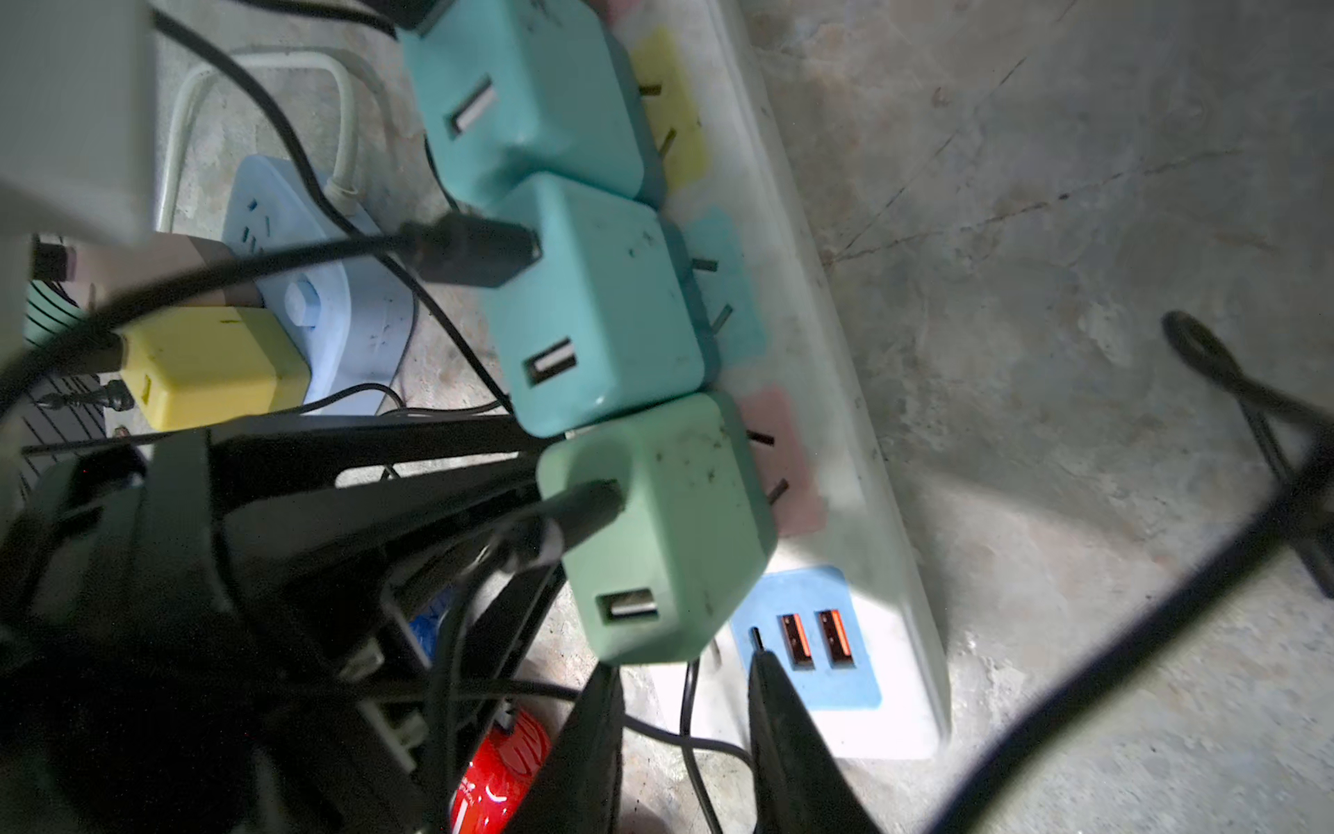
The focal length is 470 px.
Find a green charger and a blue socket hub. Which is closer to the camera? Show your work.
Green charger: at (664, 527), depth ~ 8.1 cm
Blue socket hub: at (318, 303), depth ~ 19.0 cm
Comparison: 8.1 < 19.0
Closer: green charger
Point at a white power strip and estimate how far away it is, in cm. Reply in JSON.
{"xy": [831, 433], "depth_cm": 10.8}
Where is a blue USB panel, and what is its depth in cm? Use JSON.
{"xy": [808, 643], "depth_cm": 11.8}
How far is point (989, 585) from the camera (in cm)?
12.4
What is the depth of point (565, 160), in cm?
8.4
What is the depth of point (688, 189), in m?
0.113
